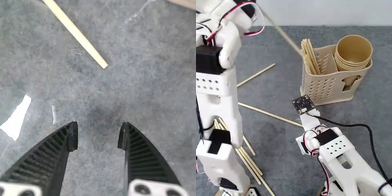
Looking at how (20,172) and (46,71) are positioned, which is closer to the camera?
(20,172)

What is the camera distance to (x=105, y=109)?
0.142m

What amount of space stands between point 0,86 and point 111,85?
84 mm

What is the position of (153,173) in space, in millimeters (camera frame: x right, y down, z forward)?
(25, 34, 86)

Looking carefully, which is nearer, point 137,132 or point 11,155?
point 137,132

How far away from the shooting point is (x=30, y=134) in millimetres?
146

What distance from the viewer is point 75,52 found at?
13.4 centimetres

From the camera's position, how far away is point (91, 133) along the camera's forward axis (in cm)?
14.6

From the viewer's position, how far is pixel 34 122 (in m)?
0.144

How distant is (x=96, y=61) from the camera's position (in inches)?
5.30

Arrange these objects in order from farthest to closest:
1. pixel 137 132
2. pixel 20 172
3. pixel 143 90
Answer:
pixel 143 90 > pixel 137 132 > pixel 20 172

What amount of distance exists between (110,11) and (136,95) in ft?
0.204

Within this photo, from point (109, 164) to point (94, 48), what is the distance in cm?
9.1

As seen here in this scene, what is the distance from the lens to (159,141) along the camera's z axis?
147 millimetres

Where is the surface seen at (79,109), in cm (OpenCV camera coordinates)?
(-1.4, 0.9, 14.2)

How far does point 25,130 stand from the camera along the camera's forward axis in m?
0.145

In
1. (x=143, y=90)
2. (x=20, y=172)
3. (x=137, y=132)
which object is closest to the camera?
(x=20, y=172)

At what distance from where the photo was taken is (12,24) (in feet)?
0.425

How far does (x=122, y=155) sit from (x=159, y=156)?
0.188 feet

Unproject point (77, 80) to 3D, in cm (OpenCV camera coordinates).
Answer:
(-1.5, -1.3, 13.7)

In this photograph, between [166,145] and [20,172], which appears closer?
[20,172]

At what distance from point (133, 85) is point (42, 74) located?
6.8 cm

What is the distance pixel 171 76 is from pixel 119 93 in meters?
0.039
